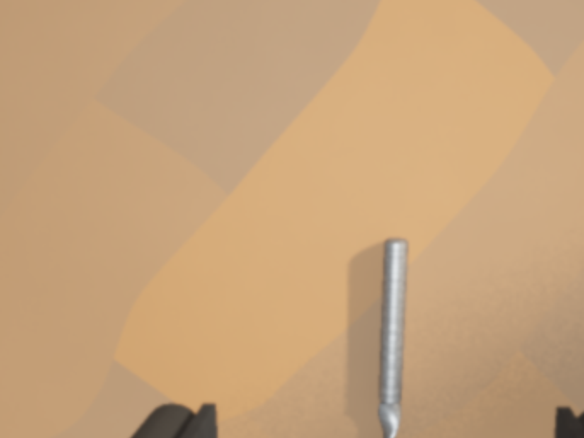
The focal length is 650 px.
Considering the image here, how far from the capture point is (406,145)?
4.06 inches

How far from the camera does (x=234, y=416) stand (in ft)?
0.372

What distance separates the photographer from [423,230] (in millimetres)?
104

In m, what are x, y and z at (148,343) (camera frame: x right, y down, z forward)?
(-0.024, 0.022, 0.114)

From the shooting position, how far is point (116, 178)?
0.111m

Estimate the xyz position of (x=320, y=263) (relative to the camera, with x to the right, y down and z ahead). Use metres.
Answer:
(0.005, 0.007, 0.108)

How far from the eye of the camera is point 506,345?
10.4cm

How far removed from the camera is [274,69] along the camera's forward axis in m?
0.105

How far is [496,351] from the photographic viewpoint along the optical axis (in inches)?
4.12

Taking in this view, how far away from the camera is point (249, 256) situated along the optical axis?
0.109 metres

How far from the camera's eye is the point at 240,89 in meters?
0.106
